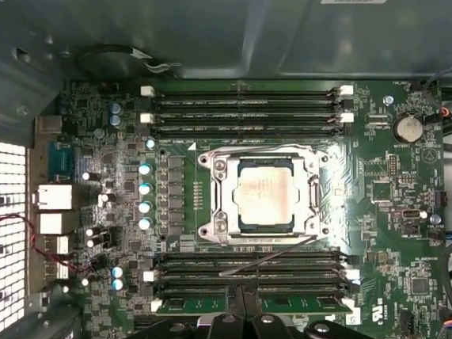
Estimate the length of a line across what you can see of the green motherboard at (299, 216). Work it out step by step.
True span ≈ 28.4 cm
Opposite edges: (80, 213), (443, 219)
Span in the image = √((443 - 80)² + (219 - 213)²) = 363 px
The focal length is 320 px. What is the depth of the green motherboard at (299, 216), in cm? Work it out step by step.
Distance = focal length · true span / span in the image = 320 · 28.4 / 363 = 25.0 cm
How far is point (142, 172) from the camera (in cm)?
23.7
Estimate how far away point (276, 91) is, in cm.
24.6
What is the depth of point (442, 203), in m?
0.242
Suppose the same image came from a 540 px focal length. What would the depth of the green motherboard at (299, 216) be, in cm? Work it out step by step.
Distance = focal length · true span / span in the image = 540 · 28.4 / 363 = 42.2 cm
